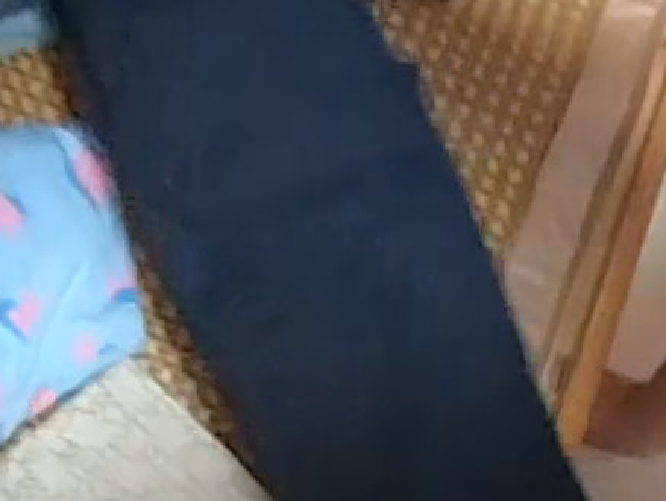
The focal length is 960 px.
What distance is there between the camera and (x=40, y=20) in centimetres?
70.8

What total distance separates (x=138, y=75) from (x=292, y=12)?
0.12m

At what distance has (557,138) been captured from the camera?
75.0cm

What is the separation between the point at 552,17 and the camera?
0.79 meters

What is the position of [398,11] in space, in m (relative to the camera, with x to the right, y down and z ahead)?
(0.046, -0.177, 0.746)

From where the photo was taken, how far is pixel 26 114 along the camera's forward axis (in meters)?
0.71

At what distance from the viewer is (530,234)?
0.73m

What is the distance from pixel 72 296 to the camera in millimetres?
646

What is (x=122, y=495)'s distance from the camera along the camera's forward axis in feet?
1.99

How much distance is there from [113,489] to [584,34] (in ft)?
1.62

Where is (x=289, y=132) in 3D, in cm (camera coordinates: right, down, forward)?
(-3.5, -8.9, 74.3)

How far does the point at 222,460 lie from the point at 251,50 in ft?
1.01

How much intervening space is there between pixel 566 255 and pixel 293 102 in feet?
0.76

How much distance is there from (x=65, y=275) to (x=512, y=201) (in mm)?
330

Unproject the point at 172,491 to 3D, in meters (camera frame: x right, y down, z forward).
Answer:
(-0.105, 0.157, 0.615)

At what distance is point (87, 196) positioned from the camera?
660mm

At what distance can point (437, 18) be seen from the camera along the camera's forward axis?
29.70 inches

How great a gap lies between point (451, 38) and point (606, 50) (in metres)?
0.12
